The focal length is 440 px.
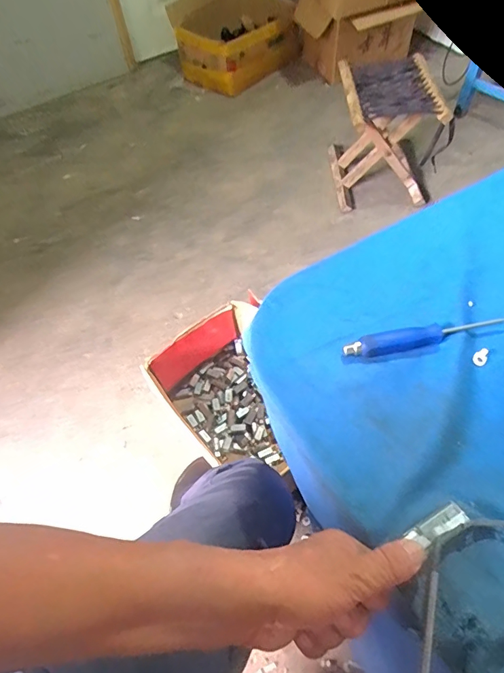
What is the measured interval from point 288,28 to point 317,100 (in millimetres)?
480

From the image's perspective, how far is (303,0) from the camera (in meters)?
1.648

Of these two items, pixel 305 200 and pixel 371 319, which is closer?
pixel 371 319

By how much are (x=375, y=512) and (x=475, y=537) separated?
7.3 cm

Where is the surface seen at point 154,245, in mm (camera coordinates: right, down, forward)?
(-314, -292, 1414)

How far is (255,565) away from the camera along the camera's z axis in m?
0.269

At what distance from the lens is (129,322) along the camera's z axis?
125.2cm

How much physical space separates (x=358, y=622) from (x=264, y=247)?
1181 millimetres

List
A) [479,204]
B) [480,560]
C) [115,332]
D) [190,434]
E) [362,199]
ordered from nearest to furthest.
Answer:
[480,560] < [479,204] < [190,434] < [115,332] < [362,199]

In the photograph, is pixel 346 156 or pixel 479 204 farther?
pixel 346 156

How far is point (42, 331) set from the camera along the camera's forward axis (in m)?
1.241

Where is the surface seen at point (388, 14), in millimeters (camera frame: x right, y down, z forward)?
(517, -1221, 1665)

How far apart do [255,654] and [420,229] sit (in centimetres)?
80.3

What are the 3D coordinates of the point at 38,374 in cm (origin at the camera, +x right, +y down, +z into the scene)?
(-57.1, 10.1, 117.3)

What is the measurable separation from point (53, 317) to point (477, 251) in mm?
1137

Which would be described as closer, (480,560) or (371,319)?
(480,560)

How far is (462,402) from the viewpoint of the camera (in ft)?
1.248

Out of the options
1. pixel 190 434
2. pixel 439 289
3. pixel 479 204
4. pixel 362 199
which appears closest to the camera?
pixel 439 289

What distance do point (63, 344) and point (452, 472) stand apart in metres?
1.089

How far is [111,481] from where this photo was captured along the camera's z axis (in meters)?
1.032

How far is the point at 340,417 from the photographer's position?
38.1 centimetres

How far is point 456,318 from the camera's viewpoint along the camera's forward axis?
1.406 feet

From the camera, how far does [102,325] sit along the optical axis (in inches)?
48.58
